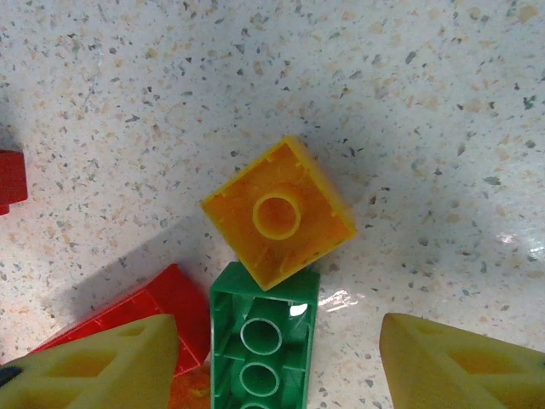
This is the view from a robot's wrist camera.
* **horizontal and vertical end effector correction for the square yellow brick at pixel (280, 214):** Right 0.1 centimetres / up 2.6 centimetres
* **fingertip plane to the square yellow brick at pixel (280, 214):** 2.1 centimetres
